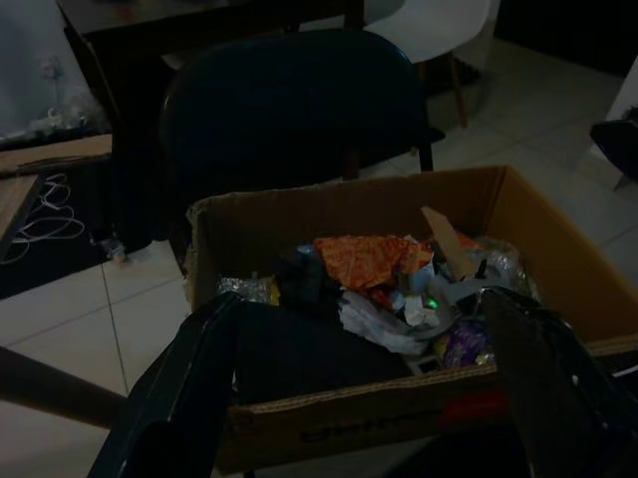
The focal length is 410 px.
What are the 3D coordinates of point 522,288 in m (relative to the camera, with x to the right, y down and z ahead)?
(0.266, 0.067, 0.561)

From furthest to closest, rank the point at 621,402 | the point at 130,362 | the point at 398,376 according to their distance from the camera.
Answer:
1. the point at 130,362
2. the point at 398,376
3. the point at 621,402

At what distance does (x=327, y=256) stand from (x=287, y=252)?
0.174ft

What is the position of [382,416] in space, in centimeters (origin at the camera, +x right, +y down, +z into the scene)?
(5.5, 17.7, 41.0)

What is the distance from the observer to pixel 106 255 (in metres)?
1.285

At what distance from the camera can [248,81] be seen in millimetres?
602

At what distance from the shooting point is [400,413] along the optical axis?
0.411 m

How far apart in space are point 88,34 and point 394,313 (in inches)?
30.44

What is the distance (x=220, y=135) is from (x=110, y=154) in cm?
24.6

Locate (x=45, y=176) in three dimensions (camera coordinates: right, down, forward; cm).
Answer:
(-26.1, -5.8, 37.8)

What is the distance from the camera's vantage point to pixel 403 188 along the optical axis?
2.009 feet

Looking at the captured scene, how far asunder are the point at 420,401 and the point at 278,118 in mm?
441

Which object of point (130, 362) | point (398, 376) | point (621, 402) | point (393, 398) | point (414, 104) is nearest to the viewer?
point (621, 402)

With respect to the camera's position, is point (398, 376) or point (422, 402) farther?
point (398, 376)

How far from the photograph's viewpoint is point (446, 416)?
0.443 meters

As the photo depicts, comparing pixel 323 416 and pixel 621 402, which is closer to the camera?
pixel 621 402

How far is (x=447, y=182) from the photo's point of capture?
0.618m

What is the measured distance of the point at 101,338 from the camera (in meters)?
1.070

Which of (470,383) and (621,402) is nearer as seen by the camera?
(621,402)

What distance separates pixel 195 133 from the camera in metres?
0.599

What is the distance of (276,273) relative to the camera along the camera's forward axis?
1.875 ft

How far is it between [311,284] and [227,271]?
17.7cm

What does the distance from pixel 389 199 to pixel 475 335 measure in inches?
9.01
